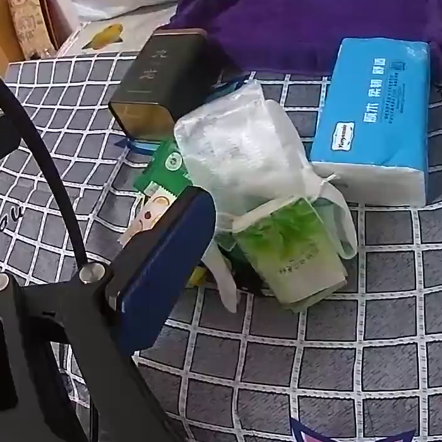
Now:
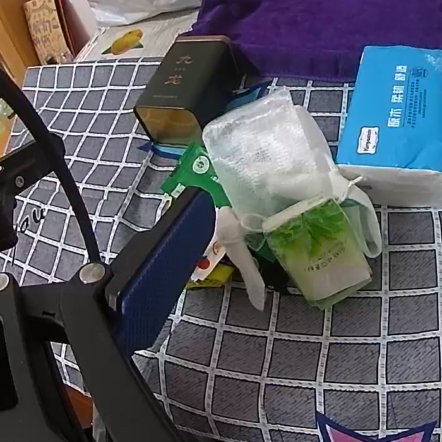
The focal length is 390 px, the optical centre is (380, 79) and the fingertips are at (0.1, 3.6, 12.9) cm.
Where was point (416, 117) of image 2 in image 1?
[394, 112]
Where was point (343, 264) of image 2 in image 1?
[316, 265]
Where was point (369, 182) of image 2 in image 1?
[344, 179]
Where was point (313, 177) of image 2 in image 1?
[285, 175]
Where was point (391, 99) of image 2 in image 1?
[369, 93]
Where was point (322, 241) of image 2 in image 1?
[295, 242]
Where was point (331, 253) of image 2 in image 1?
[304, 255]
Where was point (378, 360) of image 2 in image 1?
[354, 366]
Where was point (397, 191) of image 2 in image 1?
[374, 189]
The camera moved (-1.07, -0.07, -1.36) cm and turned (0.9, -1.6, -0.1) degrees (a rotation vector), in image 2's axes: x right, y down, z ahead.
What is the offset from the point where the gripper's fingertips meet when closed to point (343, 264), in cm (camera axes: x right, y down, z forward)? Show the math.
In image 1: (316, 265)
Lens distortion: too large to triangulate
Depth by eye ≈ 25.2 cm
Right of the camera ≈ -2.6 cm
Down from the camera ≈ 13.0 cm
From the fingertips = (right, down, depth) − fingertips = (-2.6, 13.0, 25.2) − (0.1, 3.6, 12.9) = (-2.7, 9.4, 12.3) cm
Between the fingers? no
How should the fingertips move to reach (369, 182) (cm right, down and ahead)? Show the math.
In image 1: (344, 179)
Lens distortion: too large to triangulate
Depth by eye ≈ 30.5 cm
Right of the camera ≈ -0.8 cm
Down from the camera ≈ 8.3 cm
From the fingertips = (right, down, depth) − fingertips = (-0.8, 8.3, 30.5) − (0.1, 3.6, 12.9) = (-0.9, 4.7, 17.6) cm
Between the fingers? no
